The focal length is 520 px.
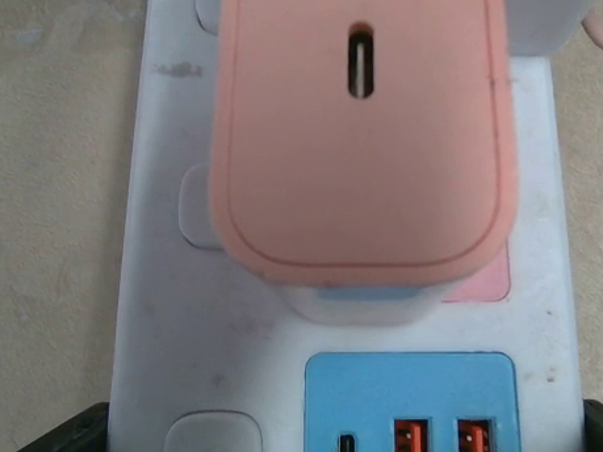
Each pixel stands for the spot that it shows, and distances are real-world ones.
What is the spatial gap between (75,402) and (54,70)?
9.9cm

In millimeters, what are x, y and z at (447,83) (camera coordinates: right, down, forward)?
(15, -15, 53)

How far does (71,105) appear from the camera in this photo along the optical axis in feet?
0.525

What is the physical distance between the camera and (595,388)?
0.393ft

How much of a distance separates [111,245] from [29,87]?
5.7 centimetres

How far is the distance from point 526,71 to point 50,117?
135 millimetres

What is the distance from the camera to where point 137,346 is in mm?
85

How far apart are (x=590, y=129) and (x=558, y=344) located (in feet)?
0.260

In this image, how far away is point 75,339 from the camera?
0.146 metres

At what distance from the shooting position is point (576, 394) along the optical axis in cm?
7.6

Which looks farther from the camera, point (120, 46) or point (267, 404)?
point (120, 46)

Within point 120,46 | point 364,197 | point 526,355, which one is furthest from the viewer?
point 120,46

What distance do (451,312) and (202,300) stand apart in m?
0.041

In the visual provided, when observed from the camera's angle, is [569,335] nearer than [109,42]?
Yes

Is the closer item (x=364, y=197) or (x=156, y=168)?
(x=364, y=197)

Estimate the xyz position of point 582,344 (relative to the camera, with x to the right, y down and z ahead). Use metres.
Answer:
(0.071, 0.030, 0.122)

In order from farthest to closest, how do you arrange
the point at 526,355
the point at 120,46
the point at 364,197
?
the point at 120,46
the point at 526,355
the point at 364,197

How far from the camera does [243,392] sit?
8.2 cm

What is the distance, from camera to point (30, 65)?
165 mm

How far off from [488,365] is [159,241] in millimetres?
57

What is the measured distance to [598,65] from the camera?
135 millimetres

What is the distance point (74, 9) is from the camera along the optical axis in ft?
0.544

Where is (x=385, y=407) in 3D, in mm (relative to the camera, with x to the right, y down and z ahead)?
(13, 29, 79)
